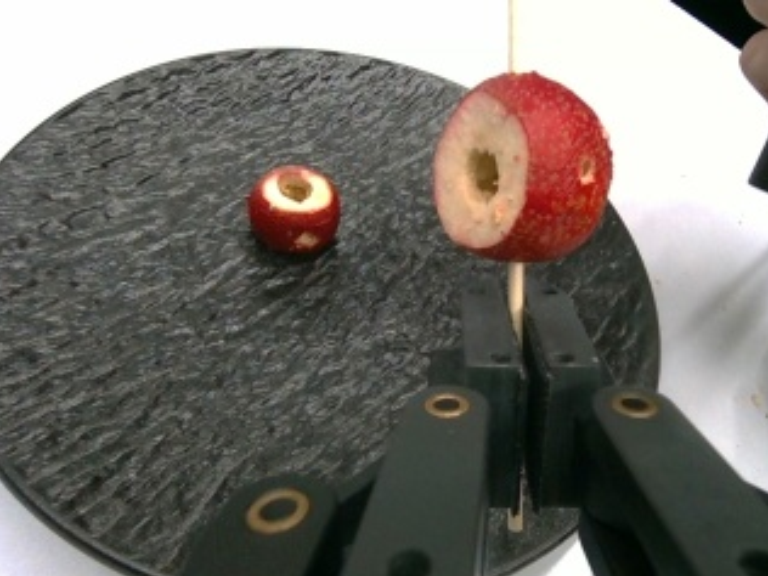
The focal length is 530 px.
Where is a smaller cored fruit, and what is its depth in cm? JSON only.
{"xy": [295, 207], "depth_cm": 16.2}
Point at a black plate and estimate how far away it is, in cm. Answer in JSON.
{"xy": [122, 365], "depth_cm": 13.2}
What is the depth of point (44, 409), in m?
0.116
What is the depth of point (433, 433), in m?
0.066
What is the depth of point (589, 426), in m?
0.070
